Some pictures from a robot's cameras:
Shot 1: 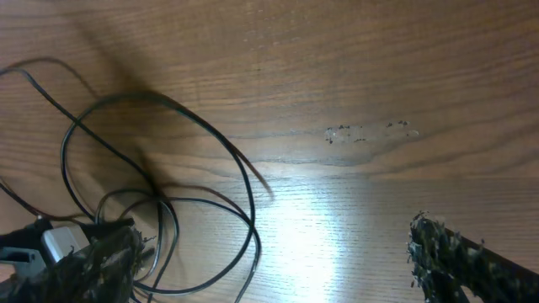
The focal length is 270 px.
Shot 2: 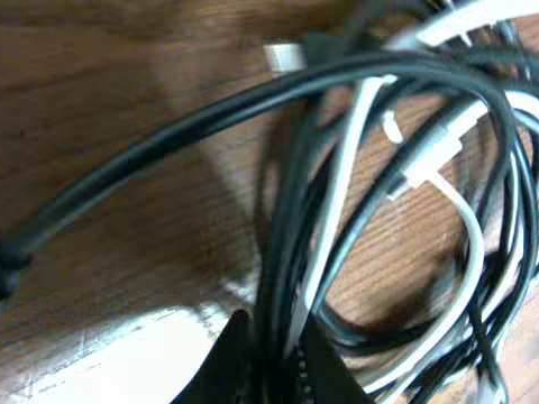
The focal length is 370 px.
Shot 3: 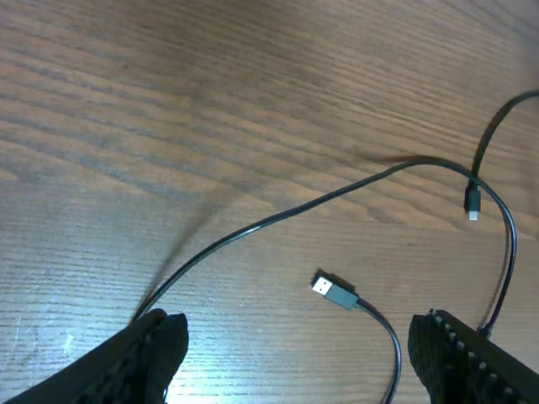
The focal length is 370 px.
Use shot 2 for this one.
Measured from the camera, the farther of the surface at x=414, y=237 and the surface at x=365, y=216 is the surface at x=414, y=237.
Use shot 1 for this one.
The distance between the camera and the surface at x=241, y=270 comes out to 33.5 cm.
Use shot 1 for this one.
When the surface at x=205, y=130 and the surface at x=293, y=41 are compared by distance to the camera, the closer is the surface at x=293, y=41.
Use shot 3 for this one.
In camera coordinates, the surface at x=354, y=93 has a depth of 28.7 cm.
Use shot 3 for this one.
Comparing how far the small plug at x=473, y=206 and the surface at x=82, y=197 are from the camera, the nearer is the surface at x=82, y=197.
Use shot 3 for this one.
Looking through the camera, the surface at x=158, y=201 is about 25.1 cm away.
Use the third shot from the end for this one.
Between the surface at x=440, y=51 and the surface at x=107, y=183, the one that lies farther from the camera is the surface at x=107, y=183.
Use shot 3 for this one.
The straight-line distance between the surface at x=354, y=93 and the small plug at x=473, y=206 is 15.8 cm.
